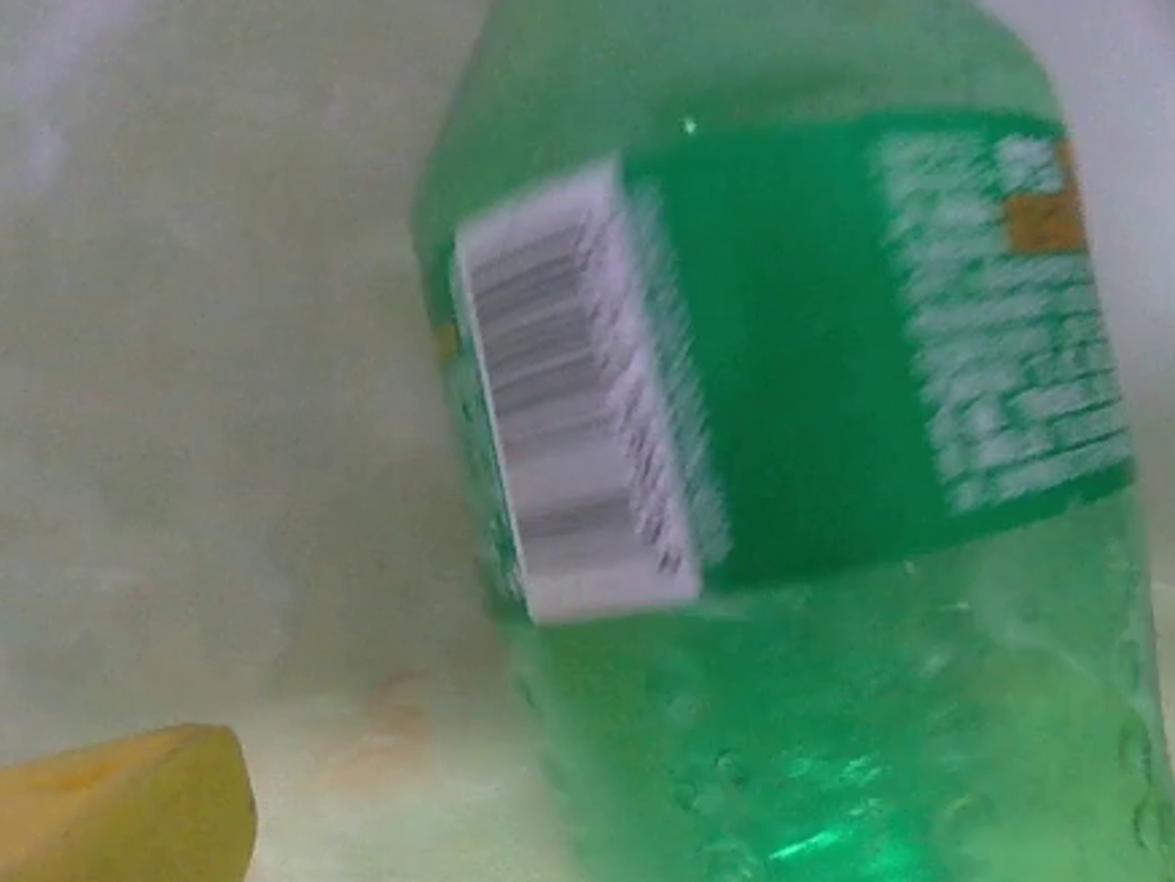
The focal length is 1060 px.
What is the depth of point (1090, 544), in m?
0.08
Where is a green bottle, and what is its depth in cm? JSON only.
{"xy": [751, 240], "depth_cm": 7.3}
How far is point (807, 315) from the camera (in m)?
0.07
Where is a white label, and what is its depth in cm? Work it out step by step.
Pixel: (549, 281)
Edge pixels: (530, 197), (614, 608)
Apparent size = sqrt((614 - 530)**2 + (608 - 197)**2) = 419 px
Physical size ~ 3.1 cm
Distance = focal length * physical size / apparent size = 1060 * 3.1 / 419 = 7.8 cm
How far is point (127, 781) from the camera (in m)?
0.08
